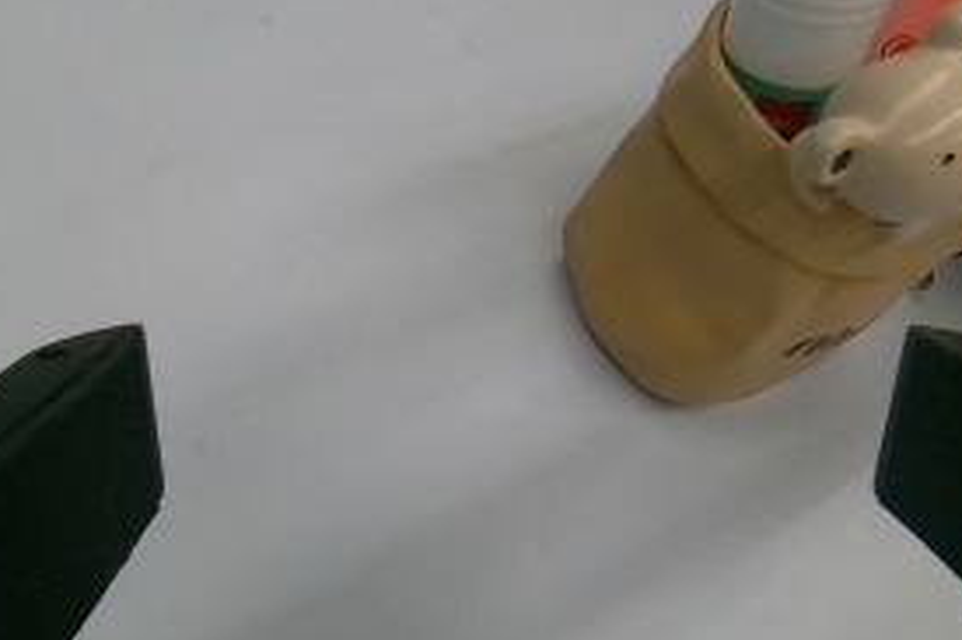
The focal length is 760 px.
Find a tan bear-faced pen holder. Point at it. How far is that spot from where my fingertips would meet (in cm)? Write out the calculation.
Where the fingertips would meet: at (536, 360), depth ≈ 11.2 cm
Tan bear-faced pen holder: at (729, 281), depth ≈ 15.7 cm
Ahead = object depth − fingertip depth = 15.7 − 11.2 = 4.5 cm
Right of the fingertips ≈ 4.4 cm
Down from the fingertips ≈ -1.5 cm
Total distance = √(ahead² + right² + down²) = √(4.5² + 4.4² + (-1.5)²) = 6.5 cm
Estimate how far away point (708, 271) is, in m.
0.159
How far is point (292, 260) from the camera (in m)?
0.195
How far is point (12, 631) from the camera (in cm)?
6.5
